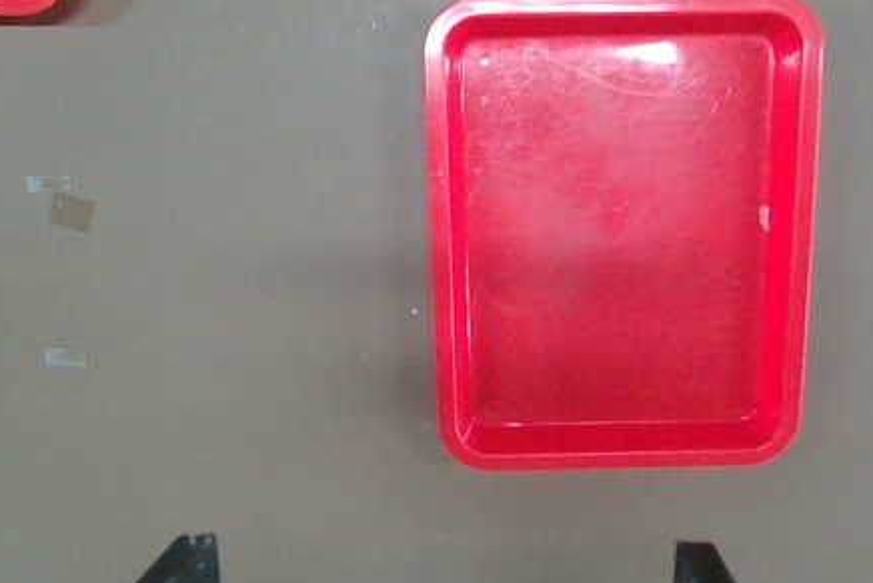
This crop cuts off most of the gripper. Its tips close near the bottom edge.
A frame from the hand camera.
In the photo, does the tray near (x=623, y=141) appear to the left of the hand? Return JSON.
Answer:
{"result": false}
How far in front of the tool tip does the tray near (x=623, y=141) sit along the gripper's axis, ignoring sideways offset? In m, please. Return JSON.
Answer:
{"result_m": 0.397}
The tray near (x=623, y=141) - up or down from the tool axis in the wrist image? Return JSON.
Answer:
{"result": "up"}
